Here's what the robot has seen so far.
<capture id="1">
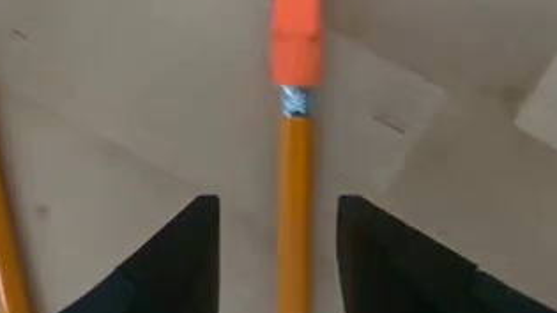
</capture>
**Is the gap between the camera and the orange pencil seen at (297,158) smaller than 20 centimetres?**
Yes

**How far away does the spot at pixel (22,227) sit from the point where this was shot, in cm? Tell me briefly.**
Estimated at 14.2 centimetres.

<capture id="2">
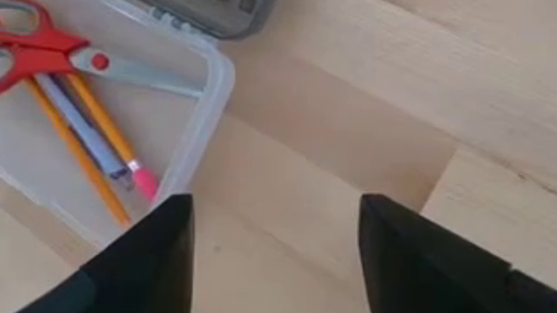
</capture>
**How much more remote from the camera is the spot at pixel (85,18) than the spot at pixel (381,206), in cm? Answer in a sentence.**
I'd say 25.9 centimetres.

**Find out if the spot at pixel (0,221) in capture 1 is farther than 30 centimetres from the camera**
No

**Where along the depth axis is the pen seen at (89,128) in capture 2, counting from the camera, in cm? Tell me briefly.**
Roughly 35.4 centimetres.

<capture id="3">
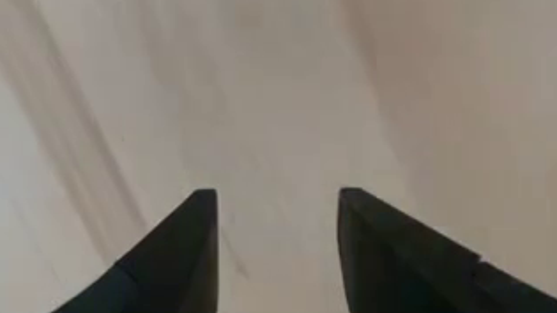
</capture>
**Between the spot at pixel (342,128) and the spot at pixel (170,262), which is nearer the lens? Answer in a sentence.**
Pretty sure it's the spot at pixel (170,262).

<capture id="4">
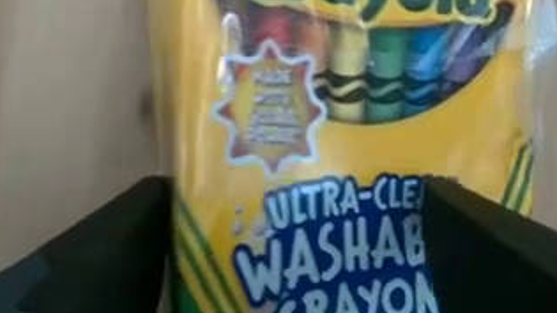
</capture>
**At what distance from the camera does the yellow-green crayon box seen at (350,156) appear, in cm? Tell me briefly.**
9.9 centimetres, roughly.

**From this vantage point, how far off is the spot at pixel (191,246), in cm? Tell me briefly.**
9.1 centimetres.

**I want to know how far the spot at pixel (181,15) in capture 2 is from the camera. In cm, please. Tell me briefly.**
About 32.9 centimetres.

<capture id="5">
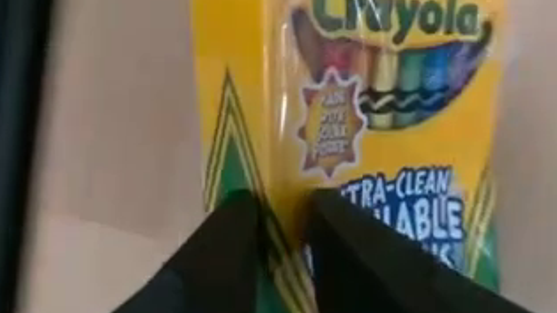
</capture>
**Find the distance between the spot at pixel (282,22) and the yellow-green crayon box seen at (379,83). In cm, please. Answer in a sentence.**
It comes to 2.3 centimetres.

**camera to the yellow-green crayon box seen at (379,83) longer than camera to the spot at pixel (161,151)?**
No

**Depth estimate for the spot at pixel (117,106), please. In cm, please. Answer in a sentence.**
That's 17.5 centimetres.

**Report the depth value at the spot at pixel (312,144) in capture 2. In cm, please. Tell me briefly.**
About 31.5 centimetres.

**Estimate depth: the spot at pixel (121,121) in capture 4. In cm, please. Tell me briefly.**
Roughly 11.6 centimetres.

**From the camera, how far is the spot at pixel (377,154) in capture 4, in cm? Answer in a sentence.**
The depth is 10.0 centimetres.

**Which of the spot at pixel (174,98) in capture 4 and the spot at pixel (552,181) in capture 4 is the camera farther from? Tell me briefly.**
Probably the spot at pixel (552,181) in capture 4.

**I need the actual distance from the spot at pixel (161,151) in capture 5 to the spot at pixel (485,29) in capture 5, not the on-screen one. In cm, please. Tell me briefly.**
Best guess: 9.8 centimetres.

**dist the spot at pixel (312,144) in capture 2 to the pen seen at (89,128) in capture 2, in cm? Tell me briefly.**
14.3 centimetres or so.

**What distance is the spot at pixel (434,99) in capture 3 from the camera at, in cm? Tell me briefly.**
Roughly 18.4 centimetres from the viewpoint.

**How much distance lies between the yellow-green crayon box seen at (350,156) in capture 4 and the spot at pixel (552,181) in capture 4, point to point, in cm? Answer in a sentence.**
It's about 7.2 centimetres.

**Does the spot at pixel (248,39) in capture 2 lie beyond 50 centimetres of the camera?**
No

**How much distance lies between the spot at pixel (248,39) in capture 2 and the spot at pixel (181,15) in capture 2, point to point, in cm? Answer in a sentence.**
They're about 4.3 centimetres apart.

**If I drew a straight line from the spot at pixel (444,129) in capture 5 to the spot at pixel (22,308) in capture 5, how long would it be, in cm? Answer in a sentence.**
It comes to 15.0 centimetres.

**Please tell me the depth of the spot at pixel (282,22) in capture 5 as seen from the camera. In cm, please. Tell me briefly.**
Close to 9.8 centimetres.

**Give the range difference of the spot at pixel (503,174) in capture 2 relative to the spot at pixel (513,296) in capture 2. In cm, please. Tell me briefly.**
About 21.2 centimetres.

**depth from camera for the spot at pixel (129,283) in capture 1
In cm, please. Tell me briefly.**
6.9 centimetres, roughly.

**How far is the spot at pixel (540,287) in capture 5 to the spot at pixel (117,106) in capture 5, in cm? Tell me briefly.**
roughly 13.2 centimetres

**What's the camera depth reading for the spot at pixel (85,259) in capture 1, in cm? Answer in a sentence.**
It's 14.3 centimetres away.

